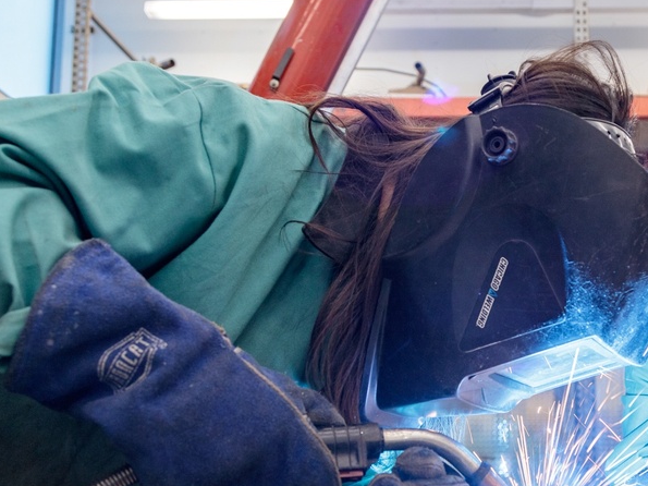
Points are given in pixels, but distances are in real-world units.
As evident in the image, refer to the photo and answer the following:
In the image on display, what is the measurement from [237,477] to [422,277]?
12.9 inches

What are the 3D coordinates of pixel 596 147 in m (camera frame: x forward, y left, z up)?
(0.95, -0.28, 0.10)

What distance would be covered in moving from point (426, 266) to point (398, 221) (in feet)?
0.20

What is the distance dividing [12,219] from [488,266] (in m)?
0.44

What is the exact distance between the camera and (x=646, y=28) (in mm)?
6501

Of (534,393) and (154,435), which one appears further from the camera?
(534,393)

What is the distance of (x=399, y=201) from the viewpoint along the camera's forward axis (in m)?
1.04

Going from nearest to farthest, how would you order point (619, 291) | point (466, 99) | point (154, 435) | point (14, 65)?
point (154, 435) → point (619, 291) → point (466, 99) → point (14, 65)

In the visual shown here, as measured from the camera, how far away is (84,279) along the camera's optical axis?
2.59 ft

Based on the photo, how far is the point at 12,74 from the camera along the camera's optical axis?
656 cm

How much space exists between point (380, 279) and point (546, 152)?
9.0 inches

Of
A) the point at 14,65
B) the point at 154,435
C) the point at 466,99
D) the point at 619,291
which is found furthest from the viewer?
the point at 14,65

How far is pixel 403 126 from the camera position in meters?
1.15

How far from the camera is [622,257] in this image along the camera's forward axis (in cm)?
93

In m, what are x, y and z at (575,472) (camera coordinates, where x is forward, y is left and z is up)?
(1.71, -0.48, -0.44)

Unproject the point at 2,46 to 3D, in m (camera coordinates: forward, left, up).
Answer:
(6.48, 1.99, 1.23)

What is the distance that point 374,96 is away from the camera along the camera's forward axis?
4.05 ft

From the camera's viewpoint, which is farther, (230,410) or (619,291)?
(619,291)

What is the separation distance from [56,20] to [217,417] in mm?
7022

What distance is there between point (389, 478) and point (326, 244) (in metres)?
0.28

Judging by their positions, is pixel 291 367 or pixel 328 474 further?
pixel 291 367

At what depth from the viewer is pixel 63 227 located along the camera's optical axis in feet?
2.86

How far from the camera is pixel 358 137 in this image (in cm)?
114
